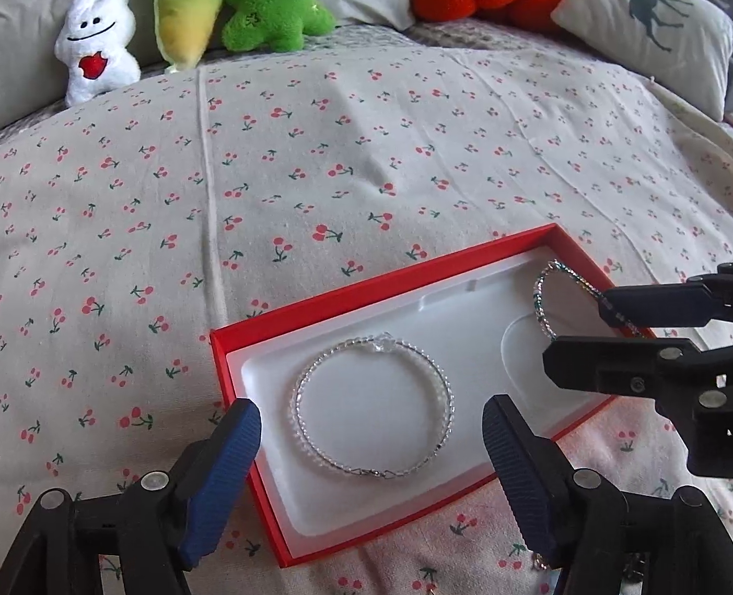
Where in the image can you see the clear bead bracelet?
(372, 406)

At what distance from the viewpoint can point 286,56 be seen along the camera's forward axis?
358mm

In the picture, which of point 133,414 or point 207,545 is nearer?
point 207,545

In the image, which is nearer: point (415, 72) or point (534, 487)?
point (534, 487)

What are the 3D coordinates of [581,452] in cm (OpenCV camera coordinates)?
(11.0, 8.0, 16.1)

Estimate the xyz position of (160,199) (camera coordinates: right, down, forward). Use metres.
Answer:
(-0.165, -0.078, 0.264)

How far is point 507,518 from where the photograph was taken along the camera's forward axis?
5.72 inches

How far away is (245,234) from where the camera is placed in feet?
0.777

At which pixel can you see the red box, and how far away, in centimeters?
(249, 362), 15.1 centimeters

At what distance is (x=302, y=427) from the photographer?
0.141 meters

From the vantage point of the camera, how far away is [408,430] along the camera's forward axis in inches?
5.61

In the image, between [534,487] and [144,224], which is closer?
[534,487]

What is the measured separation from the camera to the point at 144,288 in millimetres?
211

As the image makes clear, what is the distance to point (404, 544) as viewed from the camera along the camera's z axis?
0.141 m

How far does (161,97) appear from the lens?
0.301 metres

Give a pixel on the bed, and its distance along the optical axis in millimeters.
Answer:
(375,153), 290 millimeters

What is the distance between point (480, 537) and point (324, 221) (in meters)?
0.202

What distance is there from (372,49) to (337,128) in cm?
17.2

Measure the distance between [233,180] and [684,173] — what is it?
0.500m

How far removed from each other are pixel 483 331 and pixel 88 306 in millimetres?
238
